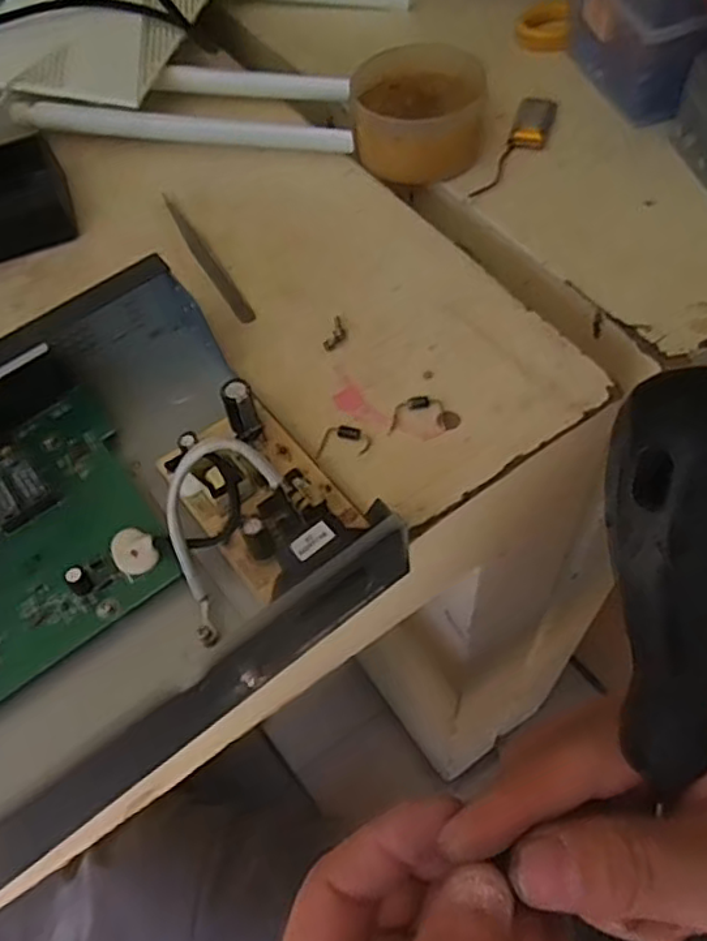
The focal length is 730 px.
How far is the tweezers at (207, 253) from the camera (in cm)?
38.2
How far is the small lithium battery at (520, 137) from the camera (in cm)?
40.8
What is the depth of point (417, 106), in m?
0.393
